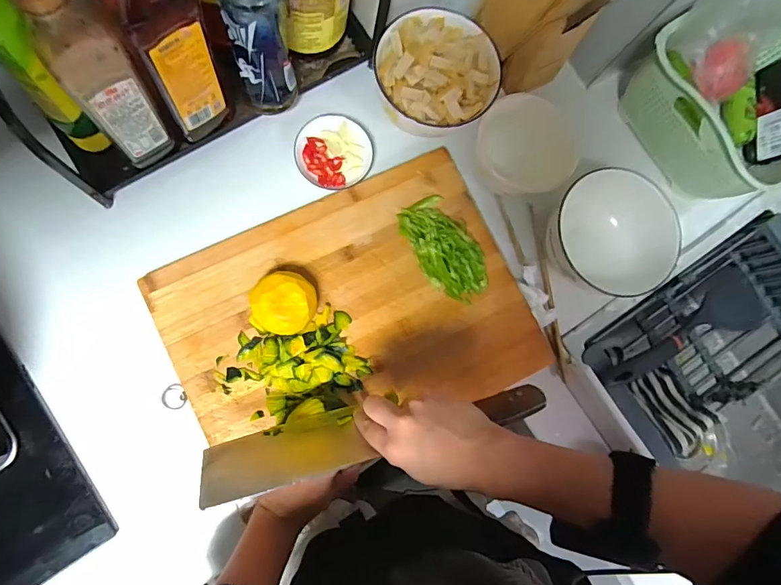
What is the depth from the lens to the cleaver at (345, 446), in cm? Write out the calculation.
Edge pixels: (201, 481), (538, 388)
Actual size parallel to the image plane: about 32.4 cm
Size in pixels = sqrt((538 - 201)^2 + (481 - 388)^2) = 350 px
Focal length: about 420 px
Depth = focal length * actual size / size in pixels = 420 * 32.4 / 350 = 38.9 cm
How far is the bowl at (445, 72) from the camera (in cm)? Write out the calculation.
Edge pixels: (437, 7), (437, 136)
Actual size parallel to the image plane: about 15.6 cm
Size in pixels = 136 - 7 = 129 px
Depth = focal length * actual size / size in pixels = 420 * 15.6 / 129 = 50.8 cm
